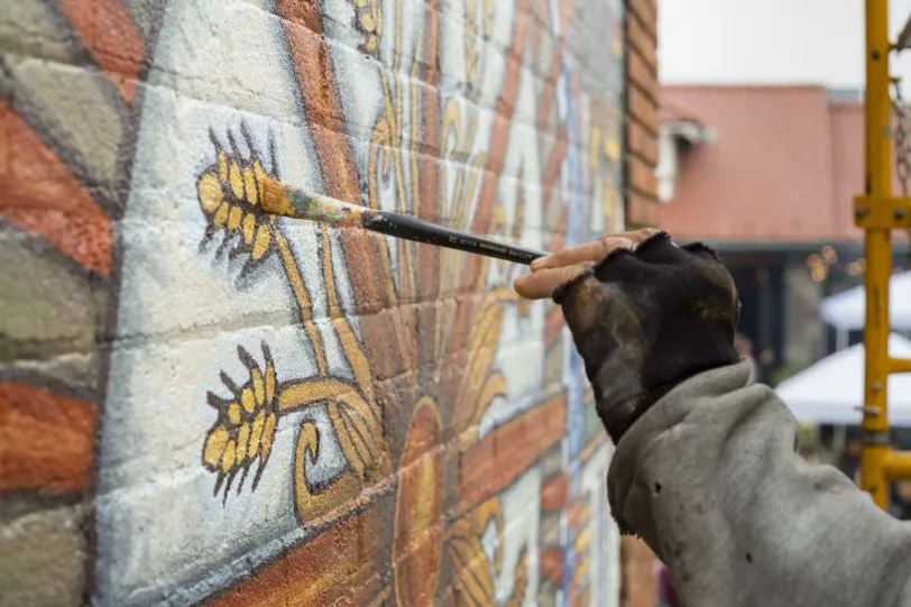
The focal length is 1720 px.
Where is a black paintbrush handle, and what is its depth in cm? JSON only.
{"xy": [442, 237], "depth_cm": 108.3}
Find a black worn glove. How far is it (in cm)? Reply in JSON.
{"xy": [650, 324], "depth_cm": 97.0}
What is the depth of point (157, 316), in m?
0.93
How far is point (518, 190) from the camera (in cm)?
156.4
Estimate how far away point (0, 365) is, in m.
0.83
